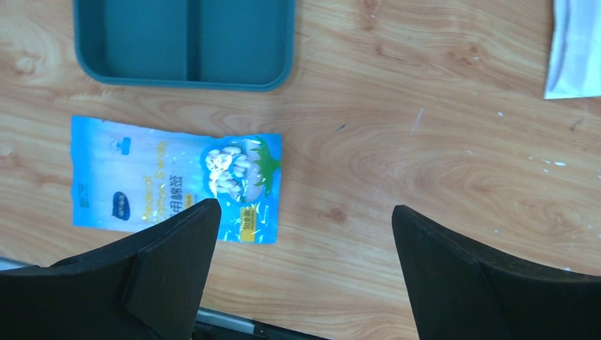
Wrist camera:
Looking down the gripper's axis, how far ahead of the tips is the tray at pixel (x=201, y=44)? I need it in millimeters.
151 mm
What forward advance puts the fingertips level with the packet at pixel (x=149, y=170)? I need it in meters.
0.074 m
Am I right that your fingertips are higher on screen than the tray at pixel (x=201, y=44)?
no
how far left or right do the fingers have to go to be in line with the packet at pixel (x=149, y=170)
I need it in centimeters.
12.6 cm to the left
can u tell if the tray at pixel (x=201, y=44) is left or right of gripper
left
